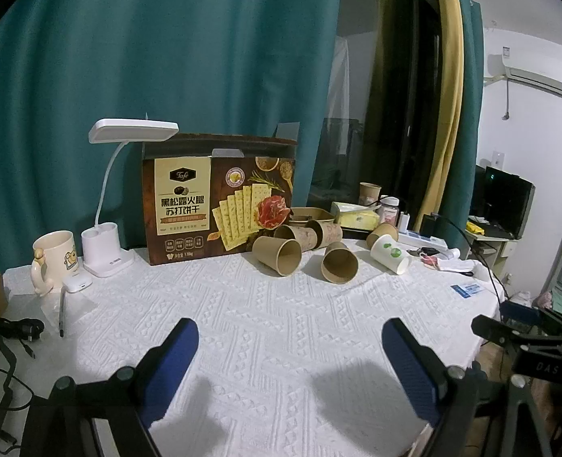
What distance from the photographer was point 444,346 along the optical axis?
0.31 metres

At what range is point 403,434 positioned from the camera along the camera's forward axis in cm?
17.6

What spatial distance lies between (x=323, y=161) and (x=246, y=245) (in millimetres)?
1134

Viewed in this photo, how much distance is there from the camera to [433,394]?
56mm

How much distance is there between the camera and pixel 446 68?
0.82 metres

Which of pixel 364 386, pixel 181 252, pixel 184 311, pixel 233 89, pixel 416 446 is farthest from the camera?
pixel 233 89

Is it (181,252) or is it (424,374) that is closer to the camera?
(424,374)

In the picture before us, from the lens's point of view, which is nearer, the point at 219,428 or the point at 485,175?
the point at 219,428

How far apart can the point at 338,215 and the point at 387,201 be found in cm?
22.6

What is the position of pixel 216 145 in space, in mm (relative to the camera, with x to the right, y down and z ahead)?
(-125, -162, 454)

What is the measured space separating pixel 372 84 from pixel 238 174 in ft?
4.07

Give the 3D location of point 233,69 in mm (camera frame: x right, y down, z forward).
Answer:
(-120, -398, 520)

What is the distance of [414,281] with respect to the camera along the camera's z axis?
50.2 cm

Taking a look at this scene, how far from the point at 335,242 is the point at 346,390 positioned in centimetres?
37.8

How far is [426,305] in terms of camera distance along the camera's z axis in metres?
0.42

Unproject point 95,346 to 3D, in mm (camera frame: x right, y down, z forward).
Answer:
(-255, 151, 239)

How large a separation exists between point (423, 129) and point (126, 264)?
1.39 meters

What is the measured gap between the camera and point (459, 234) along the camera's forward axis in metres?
1.03

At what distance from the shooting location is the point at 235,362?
272 millimetres

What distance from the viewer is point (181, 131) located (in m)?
0.51

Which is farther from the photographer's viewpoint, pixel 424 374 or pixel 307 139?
pixel 307 139

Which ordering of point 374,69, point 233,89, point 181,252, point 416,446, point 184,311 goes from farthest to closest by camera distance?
point 374,69 > point 233,89 > point 181,252 > point 184,311 > point 416,446

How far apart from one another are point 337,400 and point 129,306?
0.34 meters
